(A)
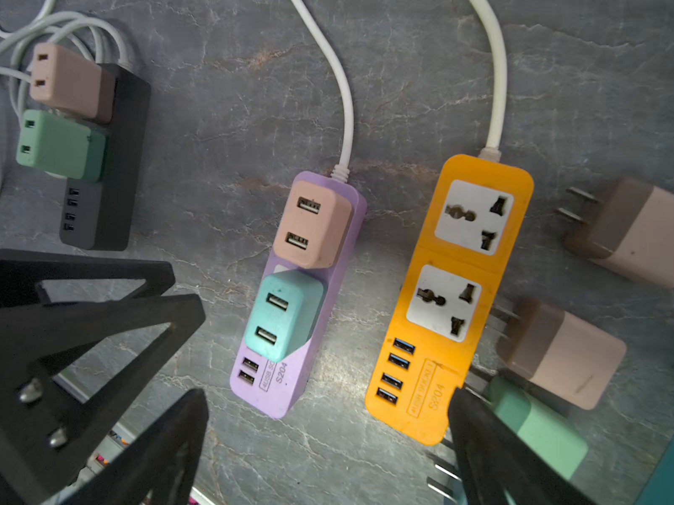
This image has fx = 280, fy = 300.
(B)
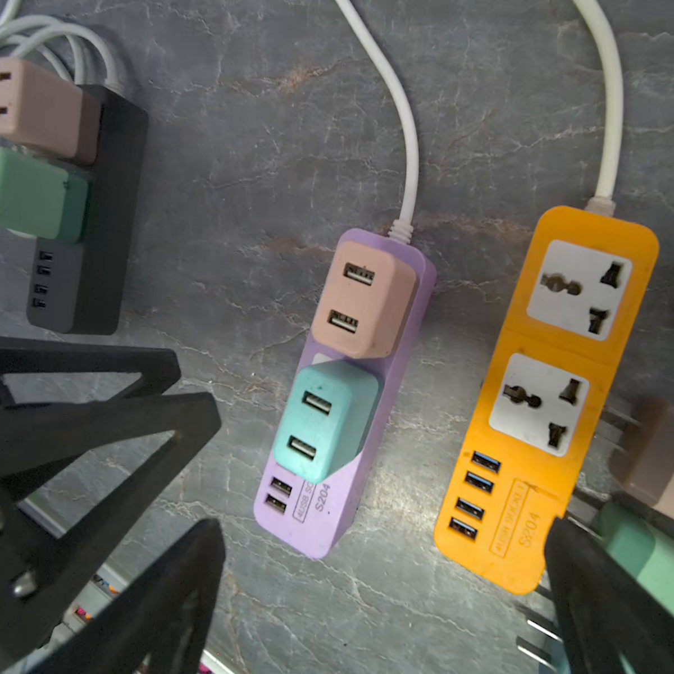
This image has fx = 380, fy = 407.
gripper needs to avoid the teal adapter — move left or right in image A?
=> Right.
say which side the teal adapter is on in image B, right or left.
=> Left.
